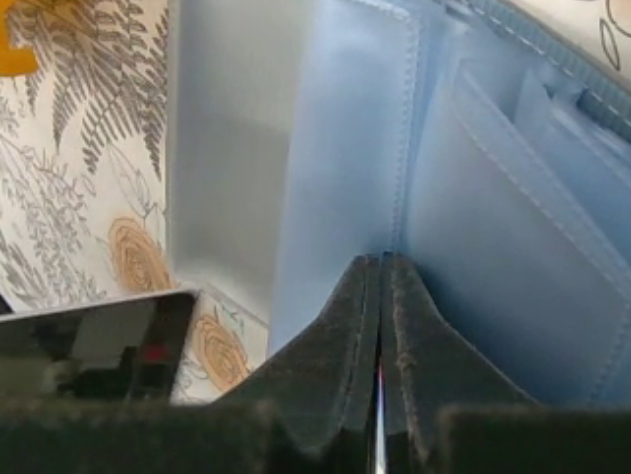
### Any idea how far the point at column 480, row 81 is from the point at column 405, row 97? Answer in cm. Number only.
1.4

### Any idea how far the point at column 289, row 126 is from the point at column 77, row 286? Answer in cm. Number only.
17.5

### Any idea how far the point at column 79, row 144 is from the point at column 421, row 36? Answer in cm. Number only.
16.2

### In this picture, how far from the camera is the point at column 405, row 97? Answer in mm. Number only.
127

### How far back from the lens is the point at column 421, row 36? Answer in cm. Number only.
12.0

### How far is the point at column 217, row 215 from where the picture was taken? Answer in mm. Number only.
180

